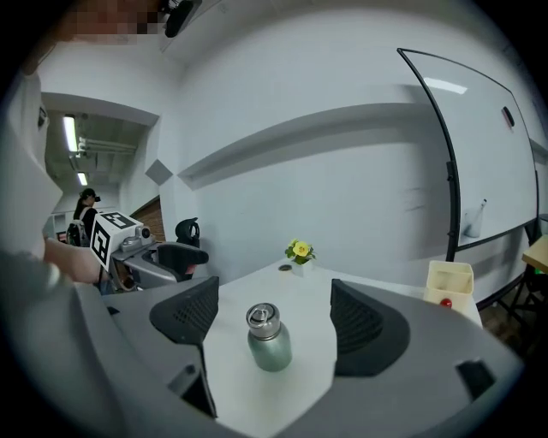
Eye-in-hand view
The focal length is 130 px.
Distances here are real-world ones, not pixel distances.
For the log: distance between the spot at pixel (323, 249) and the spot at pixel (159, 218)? 2129 millimeters
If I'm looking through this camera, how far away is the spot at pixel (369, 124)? 530 millimeters
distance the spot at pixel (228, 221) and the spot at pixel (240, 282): 565 millimeters
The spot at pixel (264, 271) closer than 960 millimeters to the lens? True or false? true
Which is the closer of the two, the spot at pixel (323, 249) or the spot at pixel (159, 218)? the spot at pixel (323, 249)
